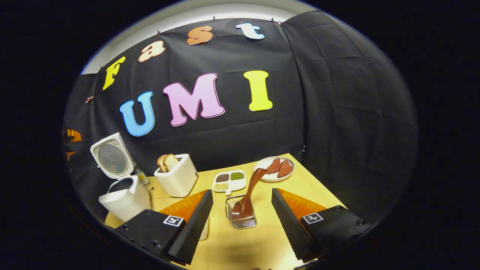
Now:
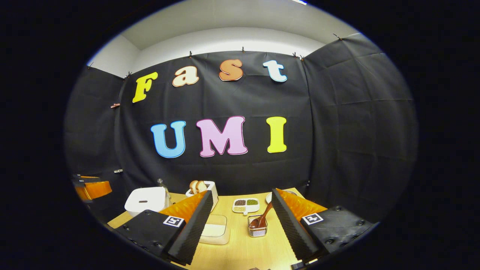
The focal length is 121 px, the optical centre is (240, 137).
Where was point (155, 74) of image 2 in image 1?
[123, 58]
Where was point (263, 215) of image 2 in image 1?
[247, 195]
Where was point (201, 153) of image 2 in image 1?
[172, 122]
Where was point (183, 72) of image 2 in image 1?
[150, 47]
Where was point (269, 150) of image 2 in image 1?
[251, 107]
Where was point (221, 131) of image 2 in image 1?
[191, 92]
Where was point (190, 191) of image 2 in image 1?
[159, 169]
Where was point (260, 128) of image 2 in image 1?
[237, 83]
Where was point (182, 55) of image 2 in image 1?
[150, 36]
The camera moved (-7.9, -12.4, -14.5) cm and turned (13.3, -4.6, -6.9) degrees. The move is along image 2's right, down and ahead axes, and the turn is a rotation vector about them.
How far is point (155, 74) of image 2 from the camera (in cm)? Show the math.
Match in image 1: (123, 58)
Lens distortion: too large to triangulate
Estimated depth ~ 75.4 cm
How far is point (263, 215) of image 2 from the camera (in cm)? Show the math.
Match in image 1: (247, 195)
Lens distortion: too large to triangulate
Estimated depth ~ 39.3 cm
